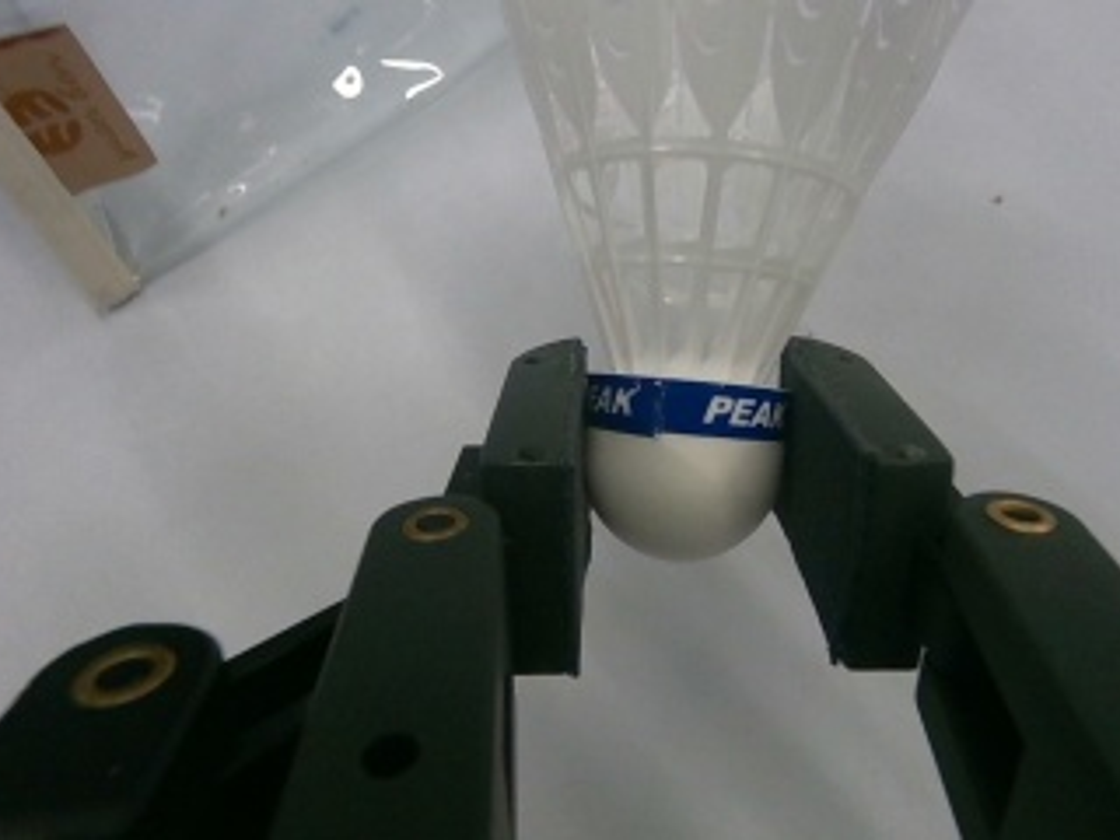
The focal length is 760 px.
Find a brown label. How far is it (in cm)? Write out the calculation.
Pixel: (54, 106)
Opposite edges: (23, 132), (99, 75)
Apparent span = √((99 - 23)² + (132 - 75)²) = 95 px
True span ≈ 1.8 cm
Depth = focal length · true span / apparent span = 760 · 1.8 / 95 = 14.4 cm
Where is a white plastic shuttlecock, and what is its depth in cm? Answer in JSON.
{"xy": [712, 211], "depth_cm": 8.1}
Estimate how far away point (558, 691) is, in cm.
13.8
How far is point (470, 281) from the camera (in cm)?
17.0
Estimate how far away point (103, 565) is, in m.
0.153
